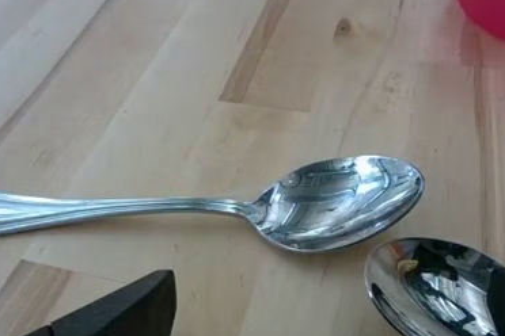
Q: In standard image coordinates, where y grows downward, which of the metal spoon at (345, 197) or the polished steel spoon at (426, 273) has the smaller y value?
A: the metal spoon
Q: If a scanner swept across the photo starting from its right edge, which would it reach first, the polished steel spoon at (426, 273) or the metal spoon at (345, 197)?
A: the polished steel spoon
Q: To crop the metal spoon at (345, 197) out of the photo while keeping the polished steel spoon at (426, 273), which edge should you trim from: top or bottom?
A: top
Q: Counting objects from the left edge of the photo, would the polished steel spoon at (426, 273) be counted before the metal spoon at (345, 197)?
A: no
